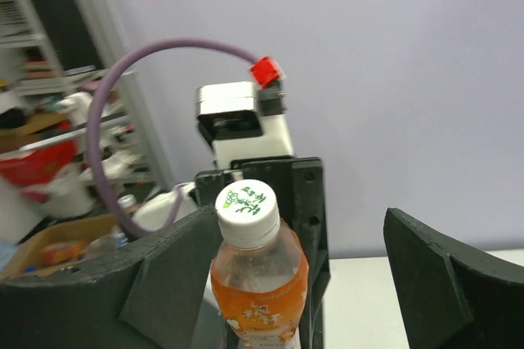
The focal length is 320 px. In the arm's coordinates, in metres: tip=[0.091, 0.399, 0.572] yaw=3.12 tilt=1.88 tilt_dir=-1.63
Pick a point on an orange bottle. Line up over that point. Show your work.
Orange bottle: pixel (260, 265)
Where the gripper would land: (314, 327)
Error right in the image ≈ -0.025 m
Error up in the image ≈ -0.003 m
Image right, in the arm's axes = (cos(yaw), sin(yaw)) = (cos(3.12), sin(3.12)) = (-1.000, 0.022)
Image up, in the arm's axes = (-sin(yaw), cos(yaw)) = (-0.022, -1.000)
Move = error right · image right + error up · image up = -0.025 · (-1.000, 0.022) + (-0.003) · (-0.022, -1.000) = (0.025, 0.002) m
Goal = tip + move = (0.091, 0.399) + (0.025, 0.002) = (0.116, 0.401) m
Length of the move = √(0.025² + 0.002²) = 0.025 m
Lined up already (within 0.02 m)? 0.025 ≥ 0.02, so no
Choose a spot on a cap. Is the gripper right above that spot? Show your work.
Cap: pixel (245, 203)
Where the gripper would land: (314, 327)
Error right in the image ≈ -0.026 m
Error up in the image ≈ 0.004 m
Image right, in the arm's axes = (cos(yaw), sin(yaw)) = (cos(3.12), sin(3.12)) = (-1.000, 0.022)
Image up, in the arm's axes = (-sin(yaw), cos(yaw)) = (-0.022, -1.000)
Move = error right · image right + error up · image up = -0.026 · (-1.000, 0.022) + 0.004 · (-0.022, -1.000) = (0.026, -0.005) m
Goal = tip + move = (0.091, 0.399) + (0.026, -0.005) = (0.117, 0.394) m
Length of the move = √(0.026² + (-0.005)²) = 0.026 m
Lined up (within 0.02 m)? 0.026 ≥ 0.02, so no
